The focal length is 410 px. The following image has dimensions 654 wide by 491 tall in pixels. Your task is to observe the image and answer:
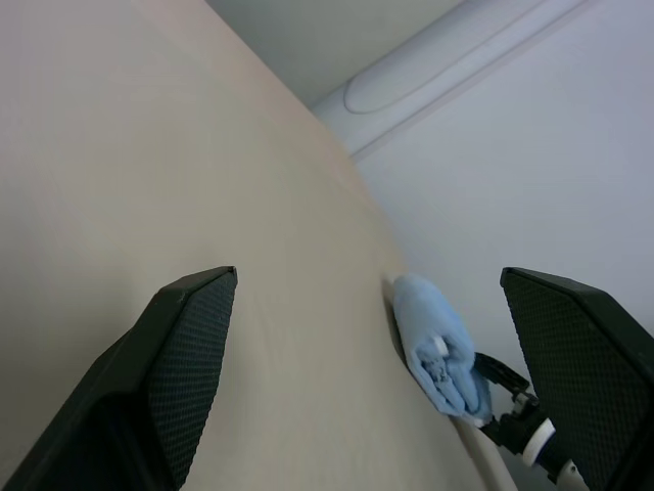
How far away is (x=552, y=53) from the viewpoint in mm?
820

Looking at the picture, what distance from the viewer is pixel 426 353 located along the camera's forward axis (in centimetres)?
43.5

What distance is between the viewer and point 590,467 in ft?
0.233

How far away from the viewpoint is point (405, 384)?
0.430 m

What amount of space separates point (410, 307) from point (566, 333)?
0.389 m

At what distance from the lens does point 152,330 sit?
6.6 cm

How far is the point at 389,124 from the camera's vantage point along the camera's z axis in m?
0.969

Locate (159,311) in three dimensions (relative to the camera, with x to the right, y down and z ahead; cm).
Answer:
(-2.9, 1.1, 7.1)

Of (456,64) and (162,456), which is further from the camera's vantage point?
(456,64)

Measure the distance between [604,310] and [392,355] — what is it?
0.388 metres

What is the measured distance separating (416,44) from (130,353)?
1.011 metres

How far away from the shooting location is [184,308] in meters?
0.072

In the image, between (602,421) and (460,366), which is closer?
(602,421)

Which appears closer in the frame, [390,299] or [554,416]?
[554,416]

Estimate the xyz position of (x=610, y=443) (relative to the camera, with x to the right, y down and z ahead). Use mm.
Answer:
(48, 33, 67)

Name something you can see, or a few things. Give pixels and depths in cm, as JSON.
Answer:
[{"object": "towel", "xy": [438, 345], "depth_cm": 43.0}]

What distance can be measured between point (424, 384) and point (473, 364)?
0.199 feet

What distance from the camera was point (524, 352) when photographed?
0.097 m
